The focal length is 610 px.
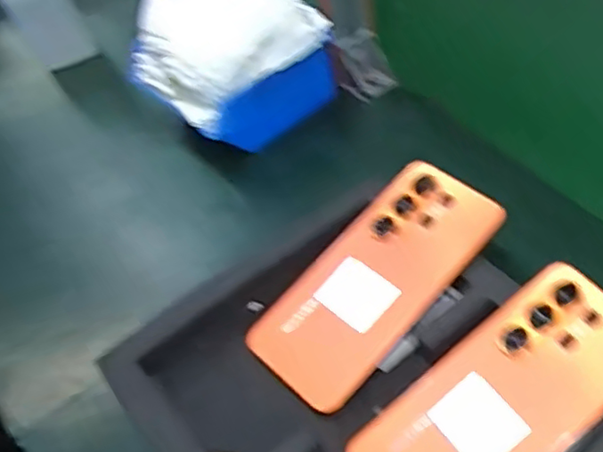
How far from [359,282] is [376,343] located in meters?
0.042

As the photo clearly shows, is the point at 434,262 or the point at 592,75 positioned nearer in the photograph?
the point at 434,262

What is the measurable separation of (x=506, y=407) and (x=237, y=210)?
10.23 inches

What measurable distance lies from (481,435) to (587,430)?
55 millimetres

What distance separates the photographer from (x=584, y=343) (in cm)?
31.1

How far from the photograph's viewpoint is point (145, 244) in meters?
0.493

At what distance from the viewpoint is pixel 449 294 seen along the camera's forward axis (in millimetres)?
363

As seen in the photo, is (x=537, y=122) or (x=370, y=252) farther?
(x=537, y=122)

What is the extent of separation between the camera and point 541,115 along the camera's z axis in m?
0.719

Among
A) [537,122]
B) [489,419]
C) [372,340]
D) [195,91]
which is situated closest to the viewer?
[489,419]

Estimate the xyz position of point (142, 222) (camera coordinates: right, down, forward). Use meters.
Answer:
(-0.119, -0.001, 0.510)

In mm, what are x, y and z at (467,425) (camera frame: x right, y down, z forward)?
(88, 107, 310)

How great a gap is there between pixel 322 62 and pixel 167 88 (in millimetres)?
125

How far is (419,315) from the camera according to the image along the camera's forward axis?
0.357m

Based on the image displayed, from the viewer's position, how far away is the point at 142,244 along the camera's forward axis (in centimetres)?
49.2

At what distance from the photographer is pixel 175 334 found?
389 mm

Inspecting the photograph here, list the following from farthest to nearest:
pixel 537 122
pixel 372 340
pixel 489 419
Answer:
pixel 537 122, pixel 372 340, pixel 489 419

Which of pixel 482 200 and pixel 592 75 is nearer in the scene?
pixel 482 200

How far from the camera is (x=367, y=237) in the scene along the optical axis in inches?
15.79

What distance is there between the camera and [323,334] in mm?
372

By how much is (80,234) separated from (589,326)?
38.8cm

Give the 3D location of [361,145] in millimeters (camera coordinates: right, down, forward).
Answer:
(52, -66, 506)
